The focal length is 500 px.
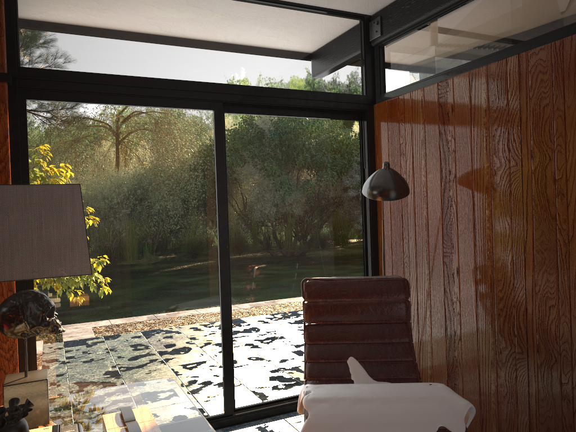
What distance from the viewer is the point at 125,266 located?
107 inches

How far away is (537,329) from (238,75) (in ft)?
6.96

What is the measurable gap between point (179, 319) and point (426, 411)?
153 centimetres

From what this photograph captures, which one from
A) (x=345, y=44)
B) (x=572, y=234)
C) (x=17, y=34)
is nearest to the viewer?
(x=572, y=234)

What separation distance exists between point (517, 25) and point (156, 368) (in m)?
2.59

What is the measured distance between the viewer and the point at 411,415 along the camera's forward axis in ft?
5.94

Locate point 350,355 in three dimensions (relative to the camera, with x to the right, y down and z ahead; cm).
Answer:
(32, 72, 258)

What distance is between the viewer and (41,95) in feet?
8.33

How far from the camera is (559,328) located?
7.30ft

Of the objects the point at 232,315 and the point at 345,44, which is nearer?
the point at 232,315

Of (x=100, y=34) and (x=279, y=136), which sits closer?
(x=100, y=34)

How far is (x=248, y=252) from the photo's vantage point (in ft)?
10.1

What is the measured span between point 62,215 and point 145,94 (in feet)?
4.73

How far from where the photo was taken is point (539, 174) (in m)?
2.29

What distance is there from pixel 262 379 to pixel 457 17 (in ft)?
7.89

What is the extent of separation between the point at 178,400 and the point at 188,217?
1.35 meters

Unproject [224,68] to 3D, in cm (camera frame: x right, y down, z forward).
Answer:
(-38, -88, 297)

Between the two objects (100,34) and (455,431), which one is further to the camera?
(100,34)

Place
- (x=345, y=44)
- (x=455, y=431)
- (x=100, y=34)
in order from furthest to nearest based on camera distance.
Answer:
(x=345, y=44) → (x=100, y=34) → (x=455, y=431)

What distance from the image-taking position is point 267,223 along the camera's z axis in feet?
10.3

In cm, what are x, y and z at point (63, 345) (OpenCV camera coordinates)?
(-116, 67, 258)

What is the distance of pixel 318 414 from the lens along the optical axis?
184 centimetres

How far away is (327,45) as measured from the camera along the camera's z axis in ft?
10.7
